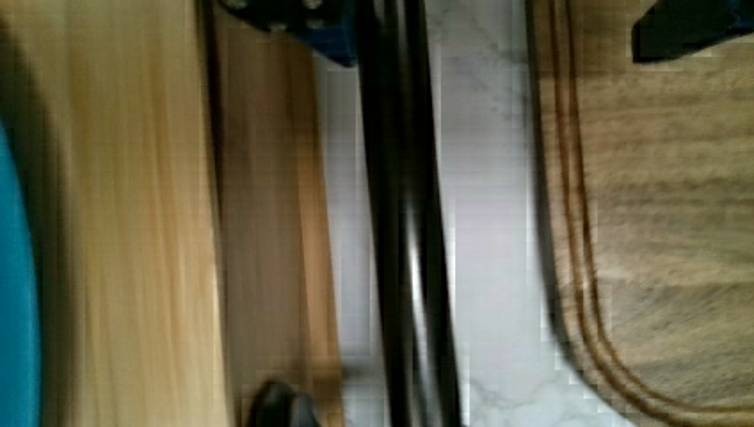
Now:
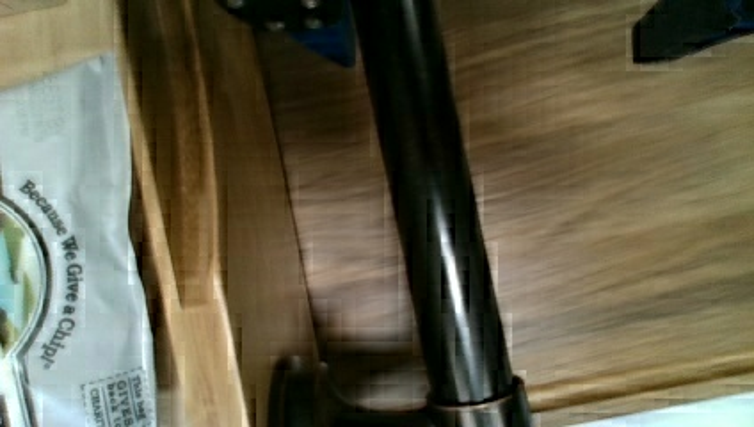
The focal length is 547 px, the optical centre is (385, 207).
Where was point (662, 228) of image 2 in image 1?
out of view
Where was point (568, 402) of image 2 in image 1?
out of view
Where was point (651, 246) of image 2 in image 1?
out of view
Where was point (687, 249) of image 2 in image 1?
out of view
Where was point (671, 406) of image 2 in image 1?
out of view
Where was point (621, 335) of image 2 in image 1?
out of view
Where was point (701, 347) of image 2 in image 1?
out of view
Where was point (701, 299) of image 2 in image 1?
out of view
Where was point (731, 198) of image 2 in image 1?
out of view
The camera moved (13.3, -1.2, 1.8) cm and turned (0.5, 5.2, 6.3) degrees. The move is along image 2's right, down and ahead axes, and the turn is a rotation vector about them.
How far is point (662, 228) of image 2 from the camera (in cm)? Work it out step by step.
Same point in image 1: out of view, so can't triangulate
Estimated depth ≈ 20.6 cm
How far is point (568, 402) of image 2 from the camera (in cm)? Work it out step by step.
Same point in image 1: out of view, so can't triangulate
Estimated depth ≈ 20.9 cm
